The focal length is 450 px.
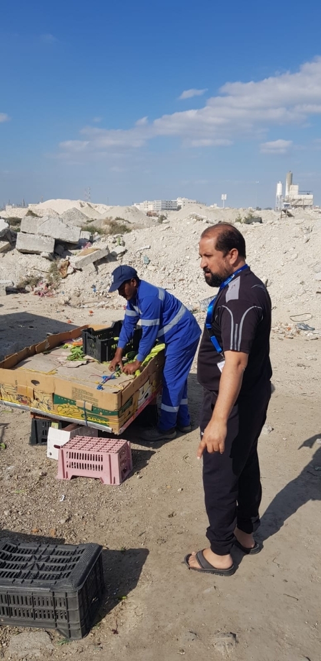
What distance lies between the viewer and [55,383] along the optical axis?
12.3ft

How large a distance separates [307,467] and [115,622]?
225 cm

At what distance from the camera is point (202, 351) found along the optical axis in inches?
96.6

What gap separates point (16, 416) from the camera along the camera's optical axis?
16.8 ft

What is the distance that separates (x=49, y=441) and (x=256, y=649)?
2.43 meters

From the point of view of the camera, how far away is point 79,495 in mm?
3598

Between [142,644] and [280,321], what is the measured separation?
28.2ft

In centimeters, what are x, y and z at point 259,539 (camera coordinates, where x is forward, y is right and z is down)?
(302, 66, 141)

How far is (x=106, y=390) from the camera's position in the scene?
387 cm

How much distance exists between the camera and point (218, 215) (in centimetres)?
2903

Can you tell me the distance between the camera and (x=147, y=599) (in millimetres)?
2549

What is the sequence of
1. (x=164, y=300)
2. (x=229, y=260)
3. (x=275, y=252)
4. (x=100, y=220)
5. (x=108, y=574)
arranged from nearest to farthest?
(x=229, y=260)
(x=108, y=574)
(x=164, y=300)
(x=275, y=252)
(x=100, y=220)

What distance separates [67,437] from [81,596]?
185cm

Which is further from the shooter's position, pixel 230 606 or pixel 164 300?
pixel 164 300

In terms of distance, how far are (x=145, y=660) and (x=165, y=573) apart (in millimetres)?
594

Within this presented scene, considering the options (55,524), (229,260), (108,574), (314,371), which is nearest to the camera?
(229,260)

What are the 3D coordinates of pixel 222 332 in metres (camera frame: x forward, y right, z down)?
(2.06, 0.29, 0.01)

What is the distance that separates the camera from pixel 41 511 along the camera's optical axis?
3.42 meters

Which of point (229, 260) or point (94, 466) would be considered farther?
point (94, 466)

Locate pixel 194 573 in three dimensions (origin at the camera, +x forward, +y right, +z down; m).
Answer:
(2.71, 0.20, 1.48)

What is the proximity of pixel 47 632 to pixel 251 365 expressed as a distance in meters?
1.76

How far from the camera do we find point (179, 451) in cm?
434

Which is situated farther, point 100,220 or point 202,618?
point 100,220
